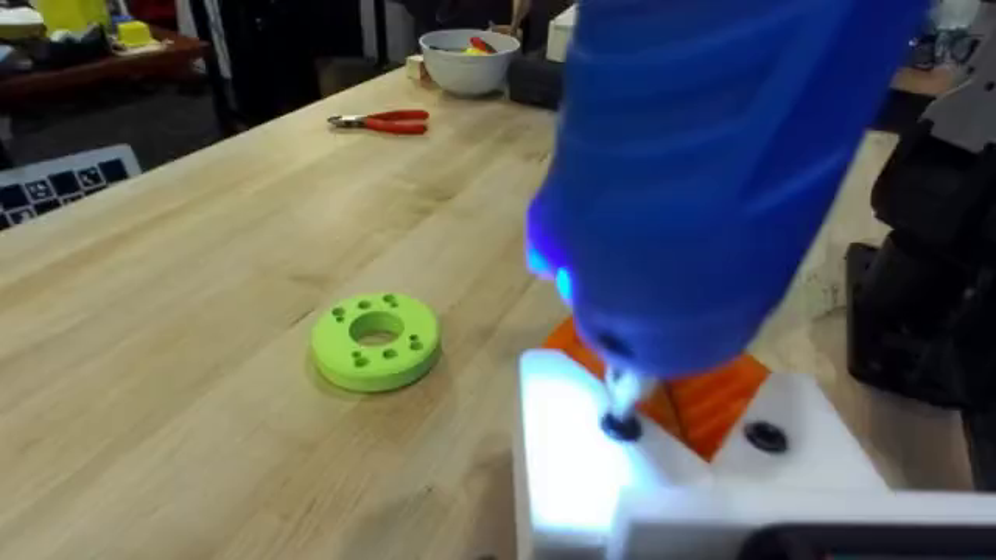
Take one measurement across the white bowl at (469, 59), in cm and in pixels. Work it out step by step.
Actual size ≈ 12.7 cm
Opposite edges: (424, 62), (509, 62)
Size in pixels = 509 − 424 = 85 px
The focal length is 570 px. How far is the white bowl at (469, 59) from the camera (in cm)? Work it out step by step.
Distance = focal length × actual size / size in pixels = 570 × 12.7 / 85 = 85.2 cm
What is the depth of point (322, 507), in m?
0.309
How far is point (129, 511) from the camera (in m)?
0.303
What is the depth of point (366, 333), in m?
0.415
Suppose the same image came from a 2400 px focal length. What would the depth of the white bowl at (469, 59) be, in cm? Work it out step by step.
Distance = focal length × actual size / size in pixels = 2400 × 12.7 / 85 = 358.6 cm
